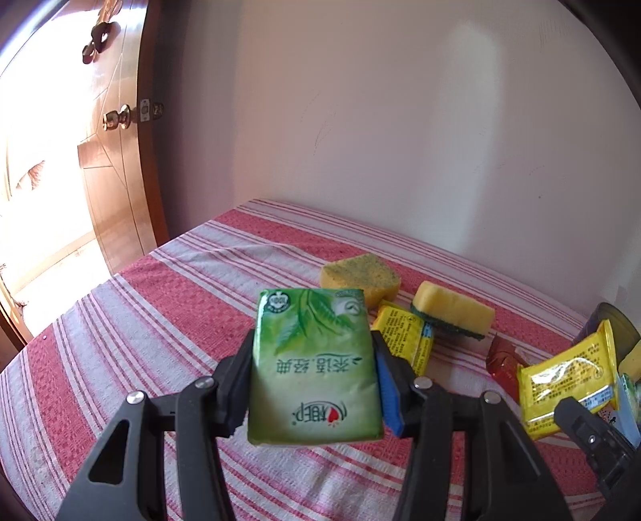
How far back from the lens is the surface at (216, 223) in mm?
338 millimetres, roughly.
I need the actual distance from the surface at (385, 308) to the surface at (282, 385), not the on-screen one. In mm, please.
Around 129 millimetres.
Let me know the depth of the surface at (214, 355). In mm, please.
163 millimetres, roughly.
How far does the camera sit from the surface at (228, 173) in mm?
That's 471 millimetres.
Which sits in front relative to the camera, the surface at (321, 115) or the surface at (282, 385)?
That would be the surface at (282, 385).
